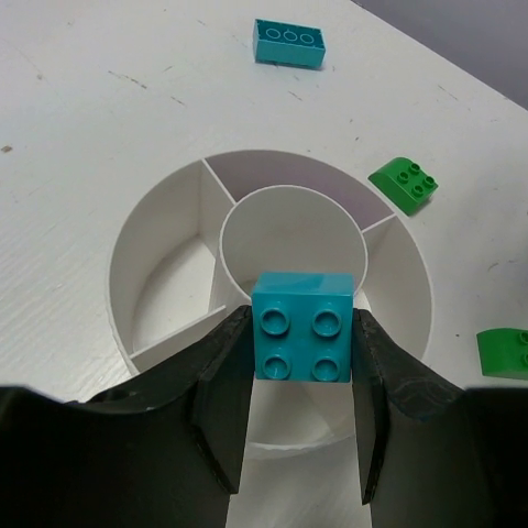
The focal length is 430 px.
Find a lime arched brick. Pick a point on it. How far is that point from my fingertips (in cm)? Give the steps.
Where the fingertips would meet: at (303, 316), depth ≈ 14.9 cm
Lime arched brick: at (402, 180), depth ≈ 34.7 cm
Ahead = object depth − fingertip depth = 34.7 − 14.9 = 19.8 cm
Right of the fingertips ≈ 7.2 cm
Down from the fingertips ≈ -8.7 cm
Total distance = √(ahead² + right² + down²) = √(19.8² + 7.2² + (-8.7)²) = 22.8 cm
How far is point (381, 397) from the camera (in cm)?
7.8
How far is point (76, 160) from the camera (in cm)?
30.1
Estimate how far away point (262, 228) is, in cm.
20.5
